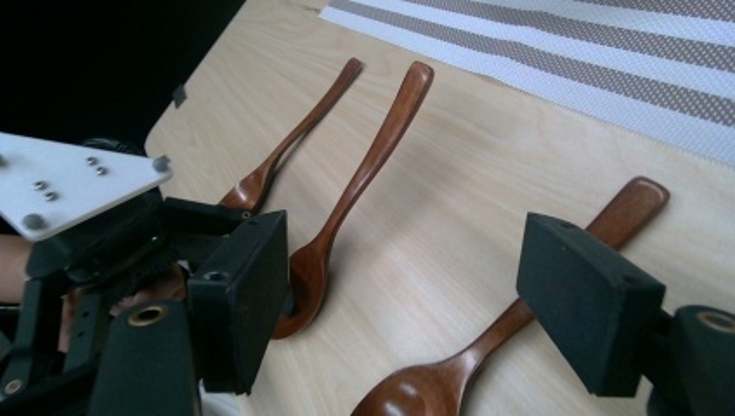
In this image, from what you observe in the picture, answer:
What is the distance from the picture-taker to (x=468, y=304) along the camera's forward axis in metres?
0.180

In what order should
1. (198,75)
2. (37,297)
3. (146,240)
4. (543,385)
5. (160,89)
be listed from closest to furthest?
(543,385), (37,297), (146,240), (198,75), (160,89)

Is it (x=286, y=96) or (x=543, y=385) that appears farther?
(x=286, y=96)

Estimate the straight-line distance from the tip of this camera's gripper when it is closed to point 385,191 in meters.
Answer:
0.126

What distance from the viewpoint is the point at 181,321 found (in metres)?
0.063

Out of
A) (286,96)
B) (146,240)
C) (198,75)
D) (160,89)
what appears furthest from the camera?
(160,89)

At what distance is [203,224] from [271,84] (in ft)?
0.654

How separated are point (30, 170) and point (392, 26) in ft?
0.824

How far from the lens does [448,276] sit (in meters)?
0.192

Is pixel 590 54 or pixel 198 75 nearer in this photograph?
pixel 590 54

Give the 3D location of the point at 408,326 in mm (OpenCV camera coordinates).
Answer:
(21, 61, 194)

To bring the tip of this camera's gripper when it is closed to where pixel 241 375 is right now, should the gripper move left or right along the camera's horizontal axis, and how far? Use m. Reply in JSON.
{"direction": "left", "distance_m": 0.032}

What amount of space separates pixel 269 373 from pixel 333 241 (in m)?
0.093

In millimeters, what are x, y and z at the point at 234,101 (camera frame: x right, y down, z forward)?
(-144, -116, 411)

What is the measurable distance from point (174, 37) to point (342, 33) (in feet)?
1.079

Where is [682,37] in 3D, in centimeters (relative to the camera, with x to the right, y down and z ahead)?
(14.4, -7.8, 17.1)

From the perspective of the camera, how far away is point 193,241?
22.6cm

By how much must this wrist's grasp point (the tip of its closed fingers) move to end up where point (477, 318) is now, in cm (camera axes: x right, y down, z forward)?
(4.3, 4.5, 6.3)

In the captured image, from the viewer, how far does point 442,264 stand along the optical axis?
19.6 cm

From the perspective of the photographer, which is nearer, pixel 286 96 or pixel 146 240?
pixel 146 240

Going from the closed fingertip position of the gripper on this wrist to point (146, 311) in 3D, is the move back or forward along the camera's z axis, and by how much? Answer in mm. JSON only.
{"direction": "back", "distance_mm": 47}

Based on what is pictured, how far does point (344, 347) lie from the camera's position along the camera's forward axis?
8.31 inches

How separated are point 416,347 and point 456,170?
98mm

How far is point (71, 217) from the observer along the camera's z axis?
15.6 centimetres

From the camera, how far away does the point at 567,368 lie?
0.487ft

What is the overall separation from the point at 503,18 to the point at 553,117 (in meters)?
0.086

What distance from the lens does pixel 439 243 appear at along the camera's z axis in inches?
7.95
